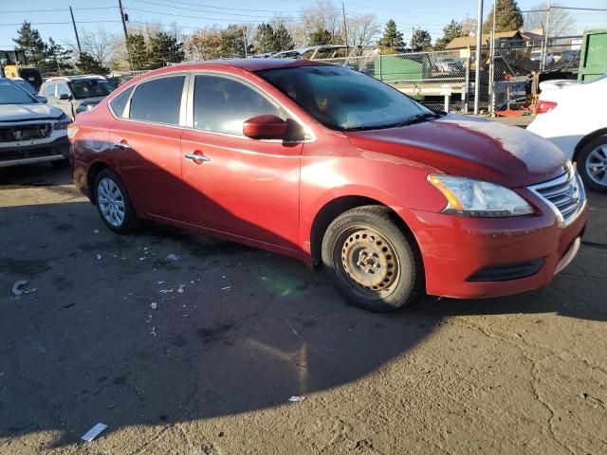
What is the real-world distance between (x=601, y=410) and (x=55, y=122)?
359 inches

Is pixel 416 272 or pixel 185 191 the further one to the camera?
pixel 185 191

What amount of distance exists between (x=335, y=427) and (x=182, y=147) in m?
2.85

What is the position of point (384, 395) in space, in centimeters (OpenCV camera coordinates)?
(43, 89, 266)

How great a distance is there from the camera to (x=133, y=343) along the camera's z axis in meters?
3.32

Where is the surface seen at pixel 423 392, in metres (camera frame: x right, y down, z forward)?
(0.64, 0.88, 2.67)

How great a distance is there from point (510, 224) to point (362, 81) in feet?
7.08

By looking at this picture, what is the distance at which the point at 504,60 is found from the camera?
15148 mm

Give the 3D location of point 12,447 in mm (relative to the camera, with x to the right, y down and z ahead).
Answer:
(-1414, 1073, 2443)

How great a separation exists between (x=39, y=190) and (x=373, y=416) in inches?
288

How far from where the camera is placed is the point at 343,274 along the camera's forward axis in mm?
3604

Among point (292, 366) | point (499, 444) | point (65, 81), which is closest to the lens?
point (499, 444)

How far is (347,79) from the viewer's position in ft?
14.6

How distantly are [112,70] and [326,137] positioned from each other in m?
53.1

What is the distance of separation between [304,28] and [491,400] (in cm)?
7317

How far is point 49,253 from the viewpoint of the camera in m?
5.10

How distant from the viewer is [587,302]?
11.4 ft

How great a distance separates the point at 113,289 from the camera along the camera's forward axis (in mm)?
4160

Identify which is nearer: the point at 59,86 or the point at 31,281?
the point at 31,281

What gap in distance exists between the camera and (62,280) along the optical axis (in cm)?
441

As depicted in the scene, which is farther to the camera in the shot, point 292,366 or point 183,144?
point 183,144

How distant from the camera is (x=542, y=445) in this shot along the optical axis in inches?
88.7

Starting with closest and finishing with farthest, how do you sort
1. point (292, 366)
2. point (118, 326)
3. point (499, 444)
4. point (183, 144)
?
point (499, 444), point (292, 366), point (118, 326), point (183, 144)
